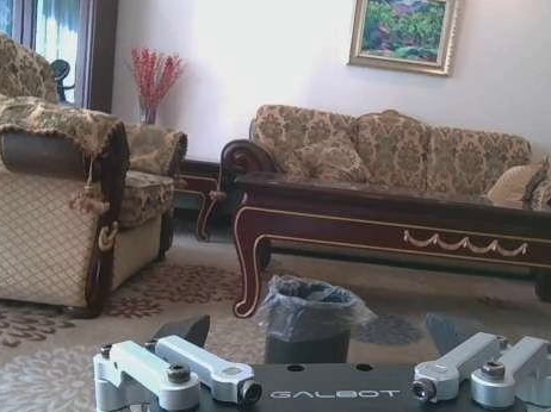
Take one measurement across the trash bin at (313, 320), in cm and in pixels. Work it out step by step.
Actual size ≈ 24.3 cm
Edges: (261, 318), (362, 323)
Apparent size = sqrt((362 - 261)^2 + (323 - 318)^2) = 101 px
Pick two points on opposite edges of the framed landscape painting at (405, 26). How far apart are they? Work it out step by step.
Actual size ≈ 76.2 cm
Edges: (354, 20), (455, 33)
Apparent size = sqrt((455 - 354)^2 + (33 - 20)^2) = 102 px
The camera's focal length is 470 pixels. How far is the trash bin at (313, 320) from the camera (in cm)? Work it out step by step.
Depth = focal length * actual size / apparent size = 470 * 24.3 / 101 = 113.1 cm
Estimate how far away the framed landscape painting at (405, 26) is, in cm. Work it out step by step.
Depth = focal length * actual size / apparent size = 470 * 76.2 / 102 = 351.1 cm
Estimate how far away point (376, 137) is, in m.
3.324
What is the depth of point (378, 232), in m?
1.644
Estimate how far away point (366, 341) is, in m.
1.604
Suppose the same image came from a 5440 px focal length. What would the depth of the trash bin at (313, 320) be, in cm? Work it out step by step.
Depth = focal length * actual size / apparent size = 5440 * 24.3 / 101 = 1308.8 cm
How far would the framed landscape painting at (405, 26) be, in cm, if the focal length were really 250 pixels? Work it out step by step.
Depth = focal length * actual size / apparent size = 250 * 76.2 / 102 = 186.8 cm
